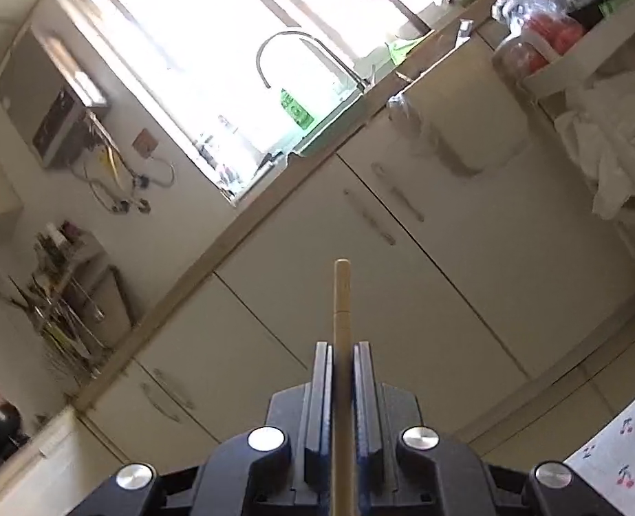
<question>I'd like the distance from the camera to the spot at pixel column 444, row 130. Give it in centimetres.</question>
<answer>Roughly 64.2 centimetres</answer>
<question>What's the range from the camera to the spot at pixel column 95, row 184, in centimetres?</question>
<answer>Roughly 151.2 centimetres</answer>
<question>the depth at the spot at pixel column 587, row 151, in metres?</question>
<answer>Roughly 0.560 metres</answer>
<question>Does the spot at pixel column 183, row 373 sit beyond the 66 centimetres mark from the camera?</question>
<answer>Yep</answer>
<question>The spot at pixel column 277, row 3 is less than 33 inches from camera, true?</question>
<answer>Nope</answer>
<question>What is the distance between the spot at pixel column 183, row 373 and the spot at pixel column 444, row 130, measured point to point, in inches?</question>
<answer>Roughly 32.6 inches</answer>
